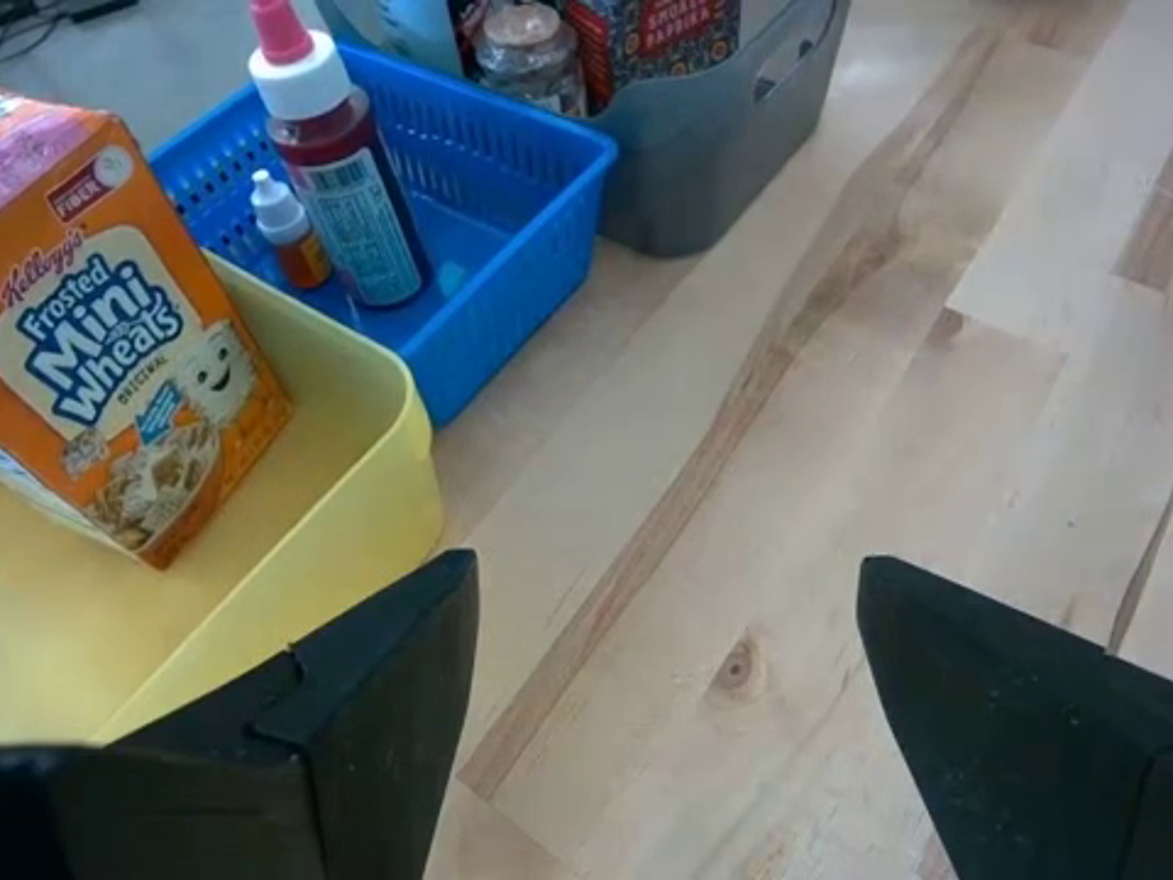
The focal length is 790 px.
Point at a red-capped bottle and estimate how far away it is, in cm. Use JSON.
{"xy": [323, 130], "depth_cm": 24.7}
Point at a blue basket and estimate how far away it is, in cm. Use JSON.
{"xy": [502, 167], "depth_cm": 29.8}
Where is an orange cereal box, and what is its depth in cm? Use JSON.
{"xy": [23, 309], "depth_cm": 18.3}
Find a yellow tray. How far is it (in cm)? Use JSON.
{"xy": [50, 639], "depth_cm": 24.6}
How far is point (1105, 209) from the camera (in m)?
0.301
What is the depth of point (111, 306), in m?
0.204
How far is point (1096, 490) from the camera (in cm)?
23.9
